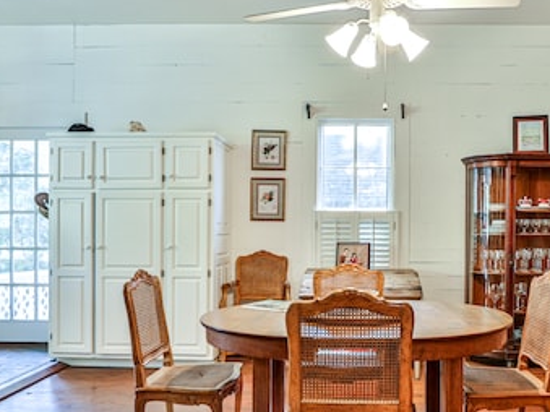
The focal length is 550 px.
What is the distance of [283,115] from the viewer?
5.30 meters

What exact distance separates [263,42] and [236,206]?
1579 millimetres

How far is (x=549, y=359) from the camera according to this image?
7.63ft

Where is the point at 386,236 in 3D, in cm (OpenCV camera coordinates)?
(106, 28, 507)

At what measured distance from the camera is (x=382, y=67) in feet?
16.9

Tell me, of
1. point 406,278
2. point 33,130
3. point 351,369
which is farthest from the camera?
point 33,130

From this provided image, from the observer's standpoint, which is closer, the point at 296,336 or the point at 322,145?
the point at 296,336

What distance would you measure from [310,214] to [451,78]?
1.86 metres

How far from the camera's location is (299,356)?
1.92m

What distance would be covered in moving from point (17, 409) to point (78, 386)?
1.84 feet

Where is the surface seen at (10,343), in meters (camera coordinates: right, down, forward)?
(-2.52, 1.34, 5.61)

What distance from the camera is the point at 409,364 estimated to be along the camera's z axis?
6.16ft

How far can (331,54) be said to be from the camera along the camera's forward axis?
17.2 ft

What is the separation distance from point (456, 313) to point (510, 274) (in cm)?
215

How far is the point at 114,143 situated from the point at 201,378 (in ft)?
8.94

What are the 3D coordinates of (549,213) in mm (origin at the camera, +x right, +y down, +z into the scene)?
(2430, 62, 4592)

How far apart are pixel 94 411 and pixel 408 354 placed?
2548 millimetres

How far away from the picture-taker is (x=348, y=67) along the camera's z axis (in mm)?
5230

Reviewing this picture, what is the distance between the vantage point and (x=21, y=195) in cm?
562

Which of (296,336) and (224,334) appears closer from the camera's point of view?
(296,336)

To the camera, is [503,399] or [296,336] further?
[503,399]

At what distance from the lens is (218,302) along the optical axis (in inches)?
191

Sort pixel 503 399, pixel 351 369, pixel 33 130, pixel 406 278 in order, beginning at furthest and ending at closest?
pixel 33 130 → pixel 406 278 → pixel 503 399 → pixel 351 369
